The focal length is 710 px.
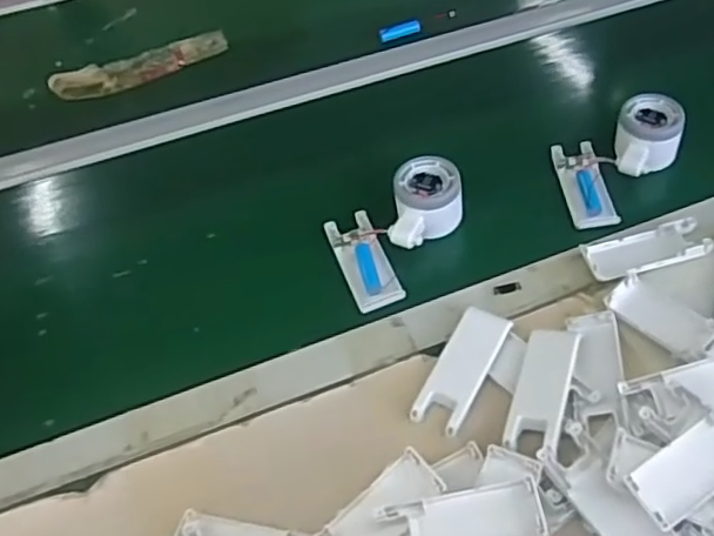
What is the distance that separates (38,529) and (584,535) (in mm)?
367

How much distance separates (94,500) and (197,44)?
542 mm

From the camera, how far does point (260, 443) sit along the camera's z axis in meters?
0.557

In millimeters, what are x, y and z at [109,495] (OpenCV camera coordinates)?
(-169, 157, 543)

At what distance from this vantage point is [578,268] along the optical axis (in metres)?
0.590

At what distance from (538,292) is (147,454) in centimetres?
32.3

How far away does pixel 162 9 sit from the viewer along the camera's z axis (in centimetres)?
93.7

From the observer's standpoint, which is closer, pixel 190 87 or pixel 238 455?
pixel 238 455

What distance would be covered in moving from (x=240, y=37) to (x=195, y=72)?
8.2cm

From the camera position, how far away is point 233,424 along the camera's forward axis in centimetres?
56.0

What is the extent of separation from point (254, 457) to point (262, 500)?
1.19 inches

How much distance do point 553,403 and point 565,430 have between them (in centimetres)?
2.0

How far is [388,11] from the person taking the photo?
0.991 m

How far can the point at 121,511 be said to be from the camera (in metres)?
0.535

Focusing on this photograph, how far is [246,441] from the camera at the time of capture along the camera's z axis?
55.6cm

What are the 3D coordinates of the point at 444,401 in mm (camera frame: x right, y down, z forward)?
(68, 98, 536)

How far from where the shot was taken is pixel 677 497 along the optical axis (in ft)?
1.444

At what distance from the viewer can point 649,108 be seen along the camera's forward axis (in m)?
0.631

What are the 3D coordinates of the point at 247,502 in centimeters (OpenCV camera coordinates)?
(-7.5, 16.7, 54.4)
